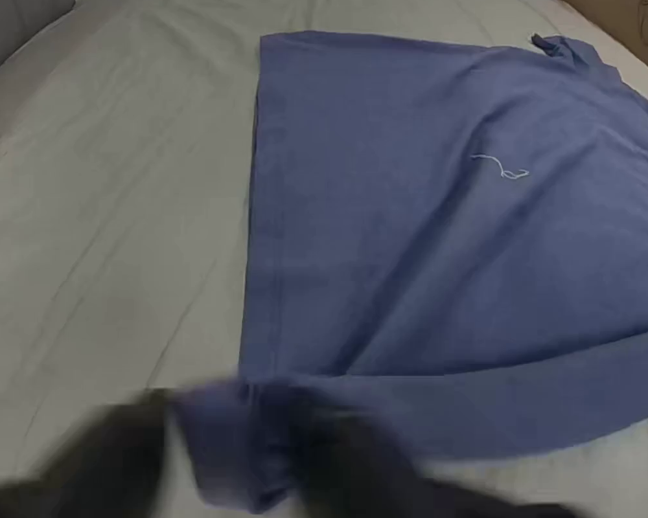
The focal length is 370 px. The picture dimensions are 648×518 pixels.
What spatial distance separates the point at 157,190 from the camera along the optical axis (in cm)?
24.4

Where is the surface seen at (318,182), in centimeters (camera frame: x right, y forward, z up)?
(-0.3, 25.8, 5.4)

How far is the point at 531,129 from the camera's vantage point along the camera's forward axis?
0.328 m

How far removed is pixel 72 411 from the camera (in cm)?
14.9

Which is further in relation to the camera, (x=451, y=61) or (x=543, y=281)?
(x=451, y=61)

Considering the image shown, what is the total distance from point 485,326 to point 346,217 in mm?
109

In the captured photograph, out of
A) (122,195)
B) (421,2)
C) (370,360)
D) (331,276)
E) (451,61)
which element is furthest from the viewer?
(421,2)

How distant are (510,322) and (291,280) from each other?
0.427ft

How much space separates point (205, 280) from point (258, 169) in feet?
0.327

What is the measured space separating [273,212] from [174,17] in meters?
0.484

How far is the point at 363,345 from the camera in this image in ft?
0.617

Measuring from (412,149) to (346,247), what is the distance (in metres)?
0.118

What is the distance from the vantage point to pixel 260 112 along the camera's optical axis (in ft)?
1.002

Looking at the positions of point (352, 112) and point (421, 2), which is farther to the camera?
point (421, 2)

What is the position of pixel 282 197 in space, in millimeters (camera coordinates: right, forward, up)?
(-27, 247, 41)

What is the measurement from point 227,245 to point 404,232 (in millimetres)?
112

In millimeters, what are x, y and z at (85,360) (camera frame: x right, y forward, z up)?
(-127, 167, -59)

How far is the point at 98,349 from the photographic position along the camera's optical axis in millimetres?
172

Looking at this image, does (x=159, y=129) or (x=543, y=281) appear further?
(x=159, y=129)

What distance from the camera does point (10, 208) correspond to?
0.225m

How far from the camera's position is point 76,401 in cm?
15.3

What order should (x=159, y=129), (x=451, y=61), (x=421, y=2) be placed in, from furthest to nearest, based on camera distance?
(x=421, y=2)
(x=451, y=61)
(x=159, y=129)

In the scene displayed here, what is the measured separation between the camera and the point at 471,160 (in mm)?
284
